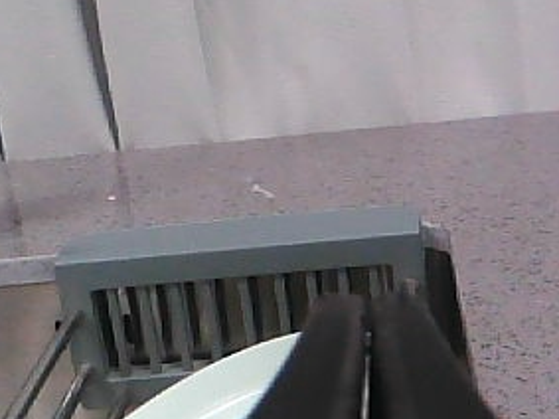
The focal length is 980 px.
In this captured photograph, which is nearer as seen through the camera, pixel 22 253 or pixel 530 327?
pixel 530 327

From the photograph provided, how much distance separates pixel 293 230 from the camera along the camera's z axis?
20.57 inches

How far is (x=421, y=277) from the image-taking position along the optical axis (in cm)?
50.8

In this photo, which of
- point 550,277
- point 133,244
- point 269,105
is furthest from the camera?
point 269,105

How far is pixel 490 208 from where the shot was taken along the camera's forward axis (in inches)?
20.36

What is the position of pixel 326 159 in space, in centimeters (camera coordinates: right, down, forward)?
(3.0, -3.2, 62.6)

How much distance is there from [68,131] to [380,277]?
0.289 meters

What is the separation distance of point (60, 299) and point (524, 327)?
25.4 centimetres

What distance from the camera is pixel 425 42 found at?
0.658m

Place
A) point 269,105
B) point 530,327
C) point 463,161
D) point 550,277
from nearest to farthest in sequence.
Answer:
point 530,327
point 550,277
point 463,161
point 269,105

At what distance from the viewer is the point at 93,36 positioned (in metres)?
0.682

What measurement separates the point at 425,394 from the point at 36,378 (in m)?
0.409

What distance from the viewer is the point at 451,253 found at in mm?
474

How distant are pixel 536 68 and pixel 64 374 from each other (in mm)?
361

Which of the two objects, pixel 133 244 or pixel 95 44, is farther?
pixel 95 44

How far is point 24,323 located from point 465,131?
0.296 m

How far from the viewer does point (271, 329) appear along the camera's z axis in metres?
0.534

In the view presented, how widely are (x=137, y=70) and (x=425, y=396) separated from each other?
1.997ft

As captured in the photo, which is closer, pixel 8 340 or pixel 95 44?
pixel 8 340

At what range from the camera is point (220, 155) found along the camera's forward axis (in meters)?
0.664

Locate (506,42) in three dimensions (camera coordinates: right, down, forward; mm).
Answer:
(155, -114, 651)

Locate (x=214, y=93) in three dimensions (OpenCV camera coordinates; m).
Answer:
(-0.046, -0.081, 0.688)

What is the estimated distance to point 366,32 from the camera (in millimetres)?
656
